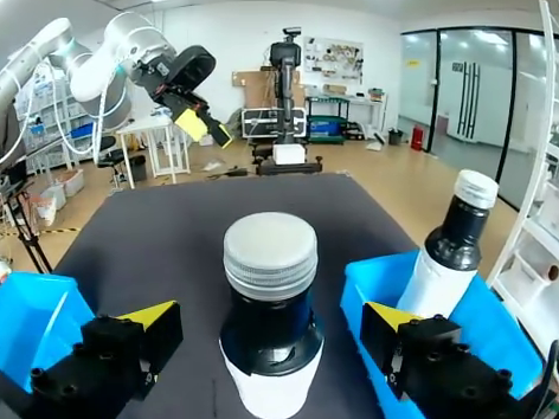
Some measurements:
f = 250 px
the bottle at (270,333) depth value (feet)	0.4
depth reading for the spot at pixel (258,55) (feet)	11.6
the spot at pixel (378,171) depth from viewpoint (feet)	9.3
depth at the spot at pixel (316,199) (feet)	1.8
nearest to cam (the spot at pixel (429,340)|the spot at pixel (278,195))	spot at pixel (429,340)
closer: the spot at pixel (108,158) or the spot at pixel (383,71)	spot at pixel (108,158)
